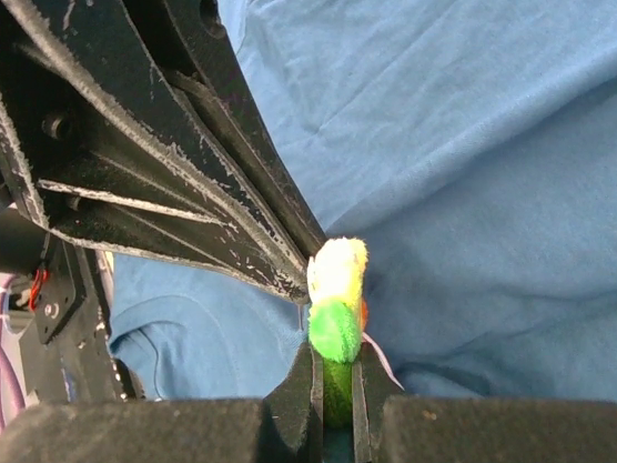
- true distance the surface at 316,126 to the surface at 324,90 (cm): 2.1
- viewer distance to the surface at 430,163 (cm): 22.3
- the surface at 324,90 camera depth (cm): 28.4
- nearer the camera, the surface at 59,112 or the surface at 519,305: surface at 59,112
